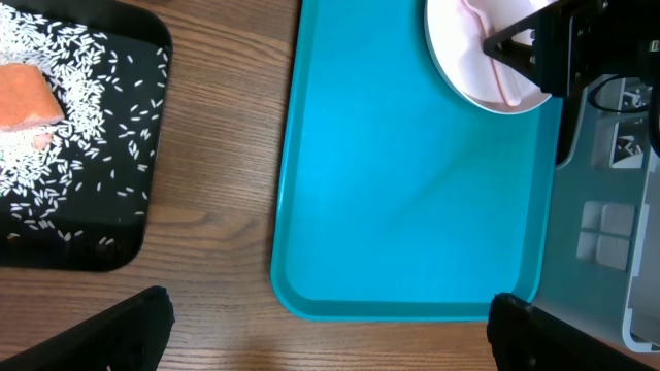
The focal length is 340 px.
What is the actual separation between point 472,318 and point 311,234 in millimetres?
202

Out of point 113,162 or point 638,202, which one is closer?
point 113,162

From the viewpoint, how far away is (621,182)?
32.0cm

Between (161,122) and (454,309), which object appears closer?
(161,122)

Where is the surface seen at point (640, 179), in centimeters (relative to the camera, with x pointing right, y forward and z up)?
(28.6, 30.6, 0.6)

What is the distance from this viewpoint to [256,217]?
29.9 centimetres

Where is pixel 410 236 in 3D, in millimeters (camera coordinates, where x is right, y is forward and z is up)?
(82, 343, -51)

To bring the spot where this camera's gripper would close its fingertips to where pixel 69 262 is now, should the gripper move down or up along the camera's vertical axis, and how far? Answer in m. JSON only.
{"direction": "down", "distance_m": 0.023}

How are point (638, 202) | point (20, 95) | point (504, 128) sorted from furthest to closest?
point (504, 128), point (638, 202), point (20, 95)

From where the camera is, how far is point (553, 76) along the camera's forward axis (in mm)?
266

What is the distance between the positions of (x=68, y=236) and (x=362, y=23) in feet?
1.013

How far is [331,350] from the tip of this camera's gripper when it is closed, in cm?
26.4

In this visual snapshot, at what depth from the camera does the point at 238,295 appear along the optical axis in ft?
0.978

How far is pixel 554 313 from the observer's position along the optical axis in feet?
1.193

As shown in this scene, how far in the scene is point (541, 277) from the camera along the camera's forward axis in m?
0.382

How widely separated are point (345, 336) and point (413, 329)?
0.075 metres

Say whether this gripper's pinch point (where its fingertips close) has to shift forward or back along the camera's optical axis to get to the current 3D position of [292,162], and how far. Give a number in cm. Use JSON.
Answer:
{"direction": "forward", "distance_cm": 20.3}

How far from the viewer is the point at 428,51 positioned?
338 mm

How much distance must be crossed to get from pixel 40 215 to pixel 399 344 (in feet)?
1.110

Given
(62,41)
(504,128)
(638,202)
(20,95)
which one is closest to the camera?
(20,95)

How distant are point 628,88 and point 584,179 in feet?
0.317

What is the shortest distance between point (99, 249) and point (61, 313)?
0.058 m

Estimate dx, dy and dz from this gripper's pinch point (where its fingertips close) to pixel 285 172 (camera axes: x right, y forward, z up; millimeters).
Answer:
(-39, 197, 46)

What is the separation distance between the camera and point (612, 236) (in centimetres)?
32.2

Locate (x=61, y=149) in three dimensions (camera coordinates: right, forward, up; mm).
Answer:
(-205, 252, 28)

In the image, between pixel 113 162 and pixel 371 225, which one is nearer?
pixel 113 162

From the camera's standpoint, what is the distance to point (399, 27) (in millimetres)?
328
